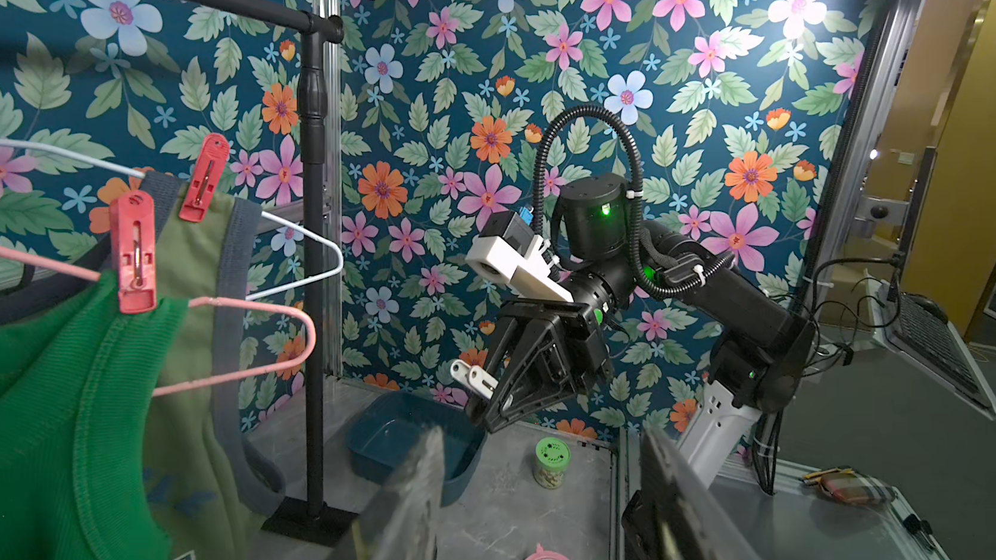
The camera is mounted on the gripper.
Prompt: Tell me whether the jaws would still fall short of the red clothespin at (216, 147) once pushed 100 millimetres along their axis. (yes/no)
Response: yes

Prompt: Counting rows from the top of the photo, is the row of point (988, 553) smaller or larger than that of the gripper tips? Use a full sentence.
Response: The row number is larger for point (988, 553).

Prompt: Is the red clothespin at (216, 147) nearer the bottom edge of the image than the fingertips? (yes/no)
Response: No.

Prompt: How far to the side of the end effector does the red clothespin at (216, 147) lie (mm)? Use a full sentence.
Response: Compared with the fingertips, the red clothespin at (216, 147) sits off to the side by 216 millimetres to the left.

